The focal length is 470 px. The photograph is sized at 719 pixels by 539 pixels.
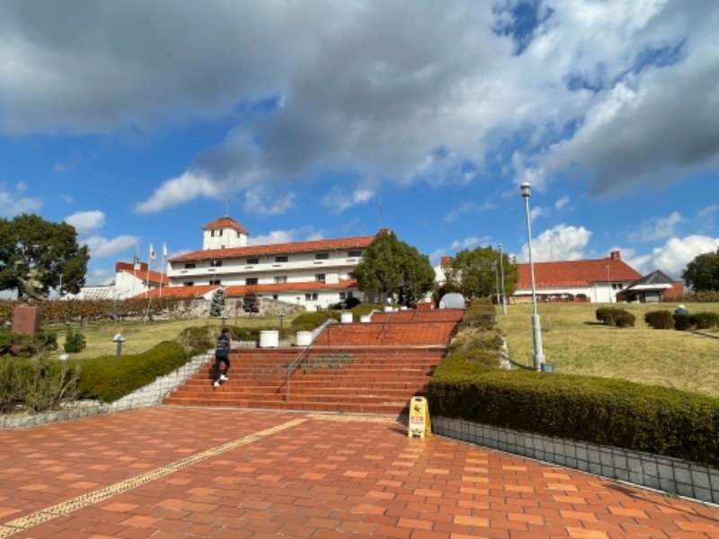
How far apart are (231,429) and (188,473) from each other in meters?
3.19

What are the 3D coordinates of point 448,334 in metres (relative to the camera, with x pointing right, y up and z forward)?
(3.84, -2.82, 20.23)

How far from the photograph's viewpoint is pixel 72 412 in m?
10.6

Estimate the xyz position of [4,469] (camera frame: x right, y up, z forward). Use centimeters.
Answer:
(-486, -273, 638)

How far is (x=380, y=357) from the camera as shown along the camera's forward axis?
14.1 meters

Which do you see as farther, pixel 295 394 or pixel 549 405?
pixel 295 394

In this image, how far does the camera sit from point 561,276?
62.8m

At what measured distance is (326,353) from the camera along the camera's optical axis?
49.1 feet

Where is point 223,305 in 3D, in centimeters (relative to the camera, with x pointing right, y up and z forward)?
(-1187, -317, 4069)

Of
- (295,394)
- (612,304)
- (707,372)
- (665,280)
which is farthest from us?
(665,280)

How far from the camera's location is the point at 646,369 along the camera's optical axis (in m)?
10.8

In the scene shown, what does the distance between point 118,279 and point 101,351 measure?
166 feet

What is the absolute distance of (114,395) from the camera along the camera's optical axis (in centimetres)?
1180

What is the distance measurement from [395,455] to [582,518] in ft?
10.1

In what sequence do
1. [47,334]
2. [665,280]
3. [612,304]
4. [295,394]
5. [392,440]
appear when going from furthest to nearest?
1. [665,280]
2. [612,304]
3. [47,334]
4. [295,394]
5. [392,440]

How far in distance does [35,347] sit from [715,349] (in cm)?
2009

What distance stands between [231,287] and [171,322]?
60.9 feet

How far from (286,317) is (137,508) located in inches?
1335

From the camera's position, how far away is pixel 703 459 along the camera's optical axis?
507 cm

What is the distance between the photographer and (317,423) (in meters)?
9.93

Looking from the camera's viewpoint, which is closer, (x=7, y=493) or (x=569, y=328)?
(x=7, y=493)

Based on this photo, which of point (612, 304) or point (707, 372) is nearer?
point (707, 372)

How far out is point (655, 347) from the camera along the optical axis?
43.1ft
